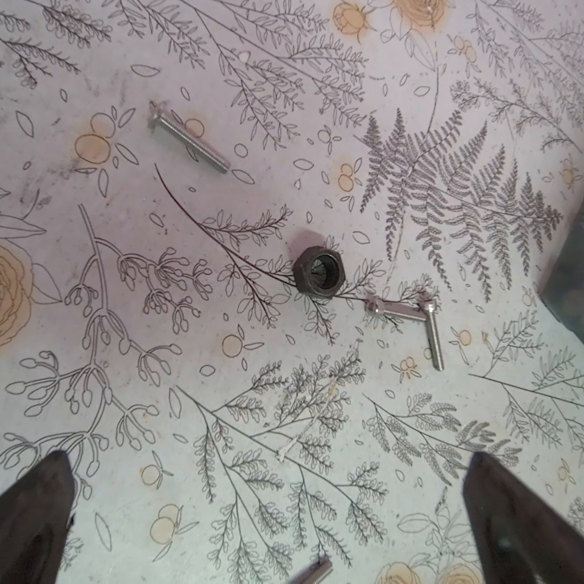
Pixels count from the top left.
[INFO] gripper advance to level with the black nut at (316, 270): 0.100 meters
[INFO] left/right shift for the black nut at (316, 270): 0.020 meters to the right
